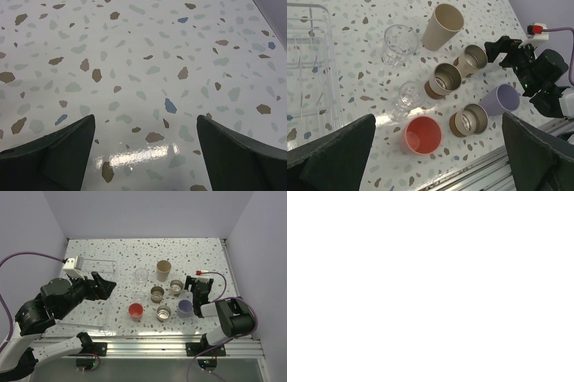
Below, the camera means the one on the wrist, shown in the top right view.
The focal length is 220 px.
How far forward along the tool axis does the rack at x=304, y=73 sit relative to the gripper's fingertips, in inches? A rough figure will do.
10in
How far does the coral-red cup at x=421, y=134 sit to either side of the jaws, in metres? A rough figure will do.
left 0.06m
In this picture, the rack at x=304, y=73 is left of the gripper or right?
left
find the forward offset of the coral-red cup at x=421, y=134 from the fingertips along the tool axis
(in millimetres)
161mm
